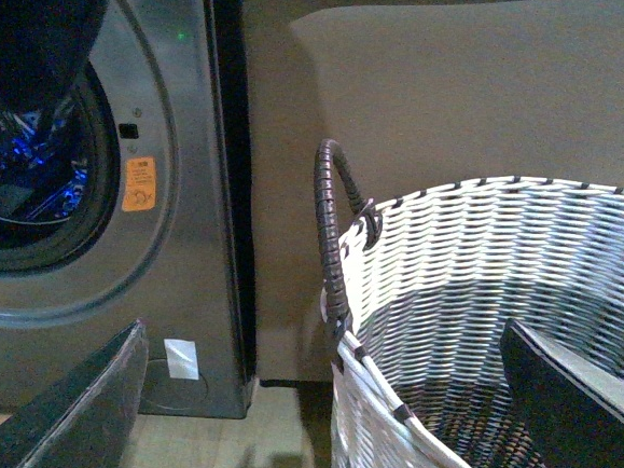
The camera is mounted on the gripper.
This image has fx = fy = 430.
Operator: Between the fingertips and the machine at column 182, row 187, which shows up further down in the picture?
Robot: In the picture, the fingertips appear further down.
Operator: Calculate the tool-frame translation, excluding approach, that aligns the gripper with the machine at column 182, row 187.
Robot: It's 4.4 in left and 4.4 in down in the gripper's frame.
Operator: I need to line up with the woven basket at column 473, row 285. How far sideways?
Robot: Approximately 8.2 in right.
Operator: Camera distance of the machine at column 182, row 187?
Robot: Depth: 17.8 in.
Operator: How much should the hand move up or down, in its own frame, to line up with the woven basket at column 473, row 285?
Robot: It's 8.6 in down.
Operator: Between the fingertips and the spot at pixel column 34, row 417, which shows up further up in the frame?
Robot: The fingertips are further up in the frame.
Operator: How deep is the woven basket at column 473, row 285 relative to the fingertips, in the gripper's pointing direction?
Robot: Estimated 12.2 in.
